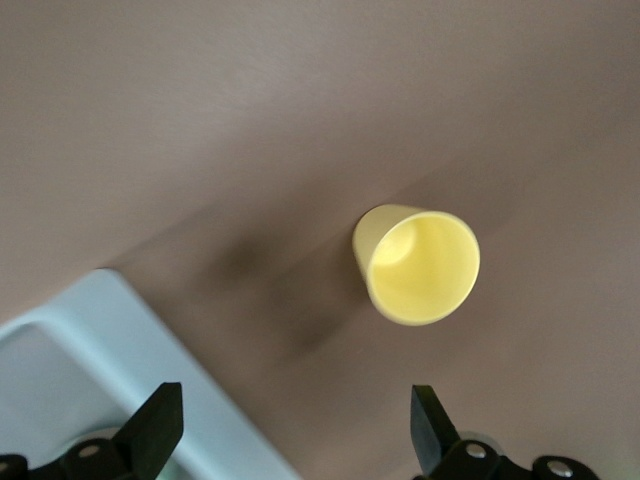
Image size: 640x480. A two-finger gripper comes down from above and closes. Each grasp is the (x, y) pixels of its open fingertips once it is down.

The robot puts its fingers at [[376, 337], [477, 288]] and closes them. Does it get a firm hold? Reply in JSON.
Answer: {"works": false, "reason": "slips"}

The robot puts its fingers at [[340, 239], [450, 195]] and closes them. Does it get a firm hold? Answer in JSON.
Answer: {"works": true}

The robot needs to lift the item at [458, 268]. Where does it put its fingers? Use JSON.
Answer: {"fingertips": [[369, 305], [455, 215]]}

